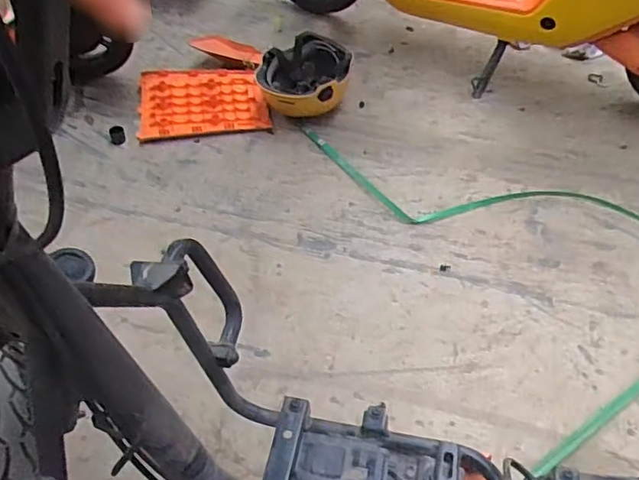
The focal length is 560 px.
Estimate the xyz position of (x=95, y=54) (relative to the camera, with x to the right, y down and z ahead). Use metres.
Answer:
(-0.604, -0.501, 1.523)

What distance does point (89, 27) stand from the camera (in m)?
1.527

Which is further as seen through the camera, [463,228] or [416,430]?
[463,228]

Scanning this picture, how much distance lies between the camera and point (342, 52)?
141.7cm

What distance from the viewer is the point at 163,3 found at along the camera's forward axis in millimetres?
1822

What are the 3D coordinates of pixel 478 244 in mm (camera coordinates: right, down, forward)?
(342, 11, 1216)

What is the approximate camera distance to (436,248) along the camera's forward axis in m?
1.200

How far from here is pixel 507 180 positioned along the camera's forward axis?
4.504 ft

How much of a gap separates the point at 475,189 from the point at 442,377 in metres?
0.526

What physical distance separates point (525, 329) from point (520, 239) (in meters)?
0.238

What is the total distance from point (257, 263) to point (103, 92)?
29.71 inches

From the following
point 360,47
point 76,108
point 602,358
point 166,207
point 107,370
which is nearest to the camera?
point 107,370

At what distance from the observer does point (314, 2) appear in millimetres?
1878

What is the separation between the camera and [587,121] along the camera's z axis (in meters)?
1.554

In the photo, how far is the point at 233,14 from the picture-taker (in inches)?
72.78

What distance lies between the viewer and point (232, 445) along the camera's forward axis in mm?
883

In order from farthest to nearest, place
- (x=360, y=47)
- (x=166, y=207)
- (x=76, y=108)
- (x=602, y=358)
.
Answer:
(x=360, y=47) > (x=76, y=108) > (x=166, y=207) > (x=602, y=358)

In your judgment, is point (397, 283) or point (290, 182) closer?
point (397, 283)

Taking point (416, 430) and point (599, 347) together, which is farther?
point (599, 347)

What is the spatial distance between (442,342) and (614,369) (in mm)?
311

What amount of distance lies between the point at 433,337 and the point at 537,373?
190 mm

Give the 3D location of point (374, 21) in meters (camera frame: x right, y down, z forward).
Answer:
(0.182, -0.717, 1.852)

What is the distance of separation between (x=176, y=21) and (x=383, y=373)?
1.318 m
